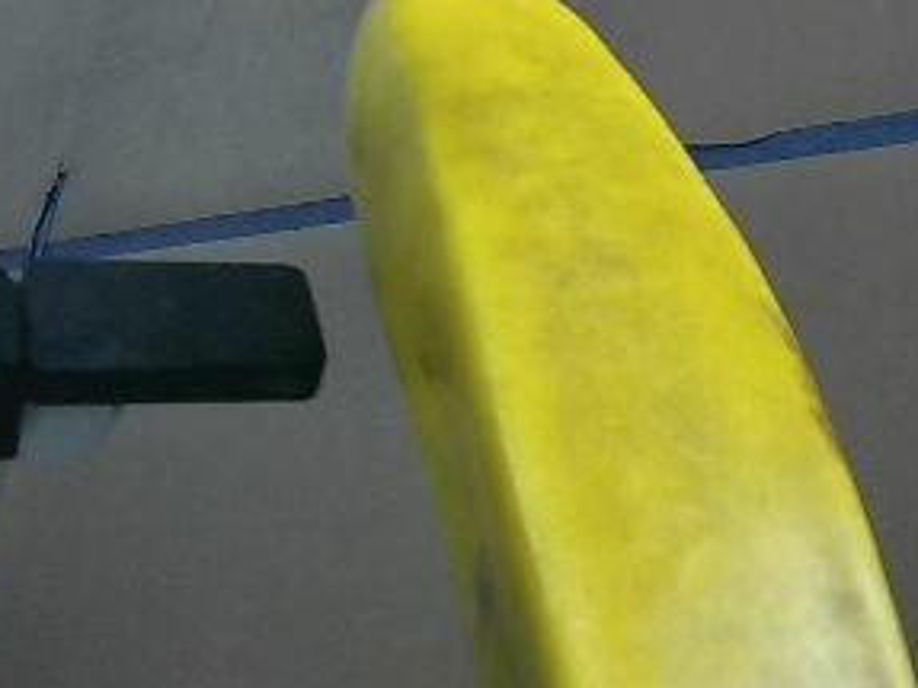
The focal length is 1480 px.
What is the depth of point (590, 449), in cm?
13.0
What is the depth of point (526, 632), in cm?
12.2
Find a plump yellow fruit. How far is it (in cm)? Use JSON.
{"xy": [692, 664], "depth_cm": 11.8}
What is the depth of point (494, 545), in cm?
12.9
